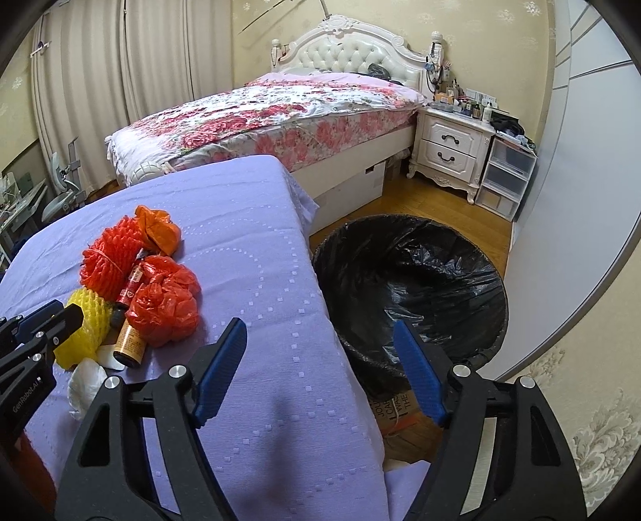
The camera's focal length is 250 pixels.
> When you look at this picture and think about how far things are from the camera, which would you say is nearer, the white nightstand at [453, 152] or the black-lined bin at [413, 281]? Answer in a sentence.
Depth-wise, of the white nightstand at [453, 152] and the black-lined bin at [413, 281], the nearer is the black-lined bin.
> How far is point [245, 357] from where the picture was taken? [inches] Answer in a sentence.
Seen from the camera, point [245, 357] lies at a depth of 5.9 in.
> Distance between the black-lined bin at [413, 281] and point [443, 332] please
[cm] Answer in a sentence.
The Euclidean distance from the black-lined bin at [413, 281] to point [443, 332] measures 10.2 cm.
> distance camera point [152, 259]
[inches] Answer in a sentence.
Seen from the camera, point [152, 259] lies at a depth of 6.3 in.
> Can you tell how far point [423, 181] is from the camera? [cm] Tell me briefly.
Point [423, 181] lies at roughly 165.0 cm from the camera.
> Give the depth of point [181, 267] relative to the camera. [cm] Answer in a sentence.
Seen from the camera, point [181, 267] lies at a depth of 17.8 cm.
